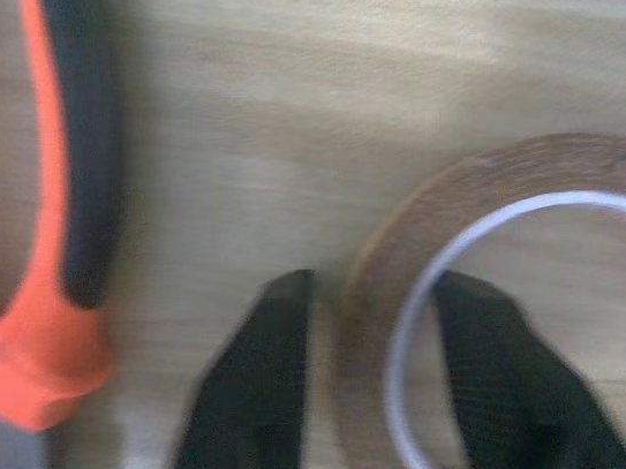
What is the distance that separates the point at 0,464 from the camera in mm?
88

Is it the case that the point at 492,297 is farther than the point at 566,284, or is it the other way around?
the point at 566,284

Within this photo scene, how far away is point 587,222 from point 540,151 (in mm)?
20

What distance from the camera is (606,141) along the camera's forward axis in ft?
0.317

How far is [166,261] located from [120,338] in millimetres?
19

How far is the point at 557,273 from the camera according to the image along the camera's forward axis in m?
0.101

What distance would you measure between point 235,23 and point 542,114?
0.226 feet

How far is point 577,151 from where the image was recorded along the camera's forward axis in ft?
0.314

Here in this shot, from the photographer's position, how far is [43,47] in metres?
0.080

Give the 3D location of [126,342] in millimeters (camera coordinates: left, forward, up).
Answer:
(40, 97, -23)

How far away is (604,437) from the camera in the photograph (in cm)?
6.0

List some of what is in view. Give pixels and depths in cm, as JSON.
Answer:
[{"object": "tape", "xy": [514, 182], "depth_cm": 9.5}]

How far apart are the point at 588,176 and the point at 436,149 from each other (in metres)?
0.033

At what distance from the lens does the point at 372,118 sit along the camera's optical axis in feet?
0.319

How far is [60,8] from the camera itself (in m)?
0.080

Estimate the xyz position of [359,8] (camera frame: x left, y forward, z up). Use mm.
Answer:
(-10, 95, 47)
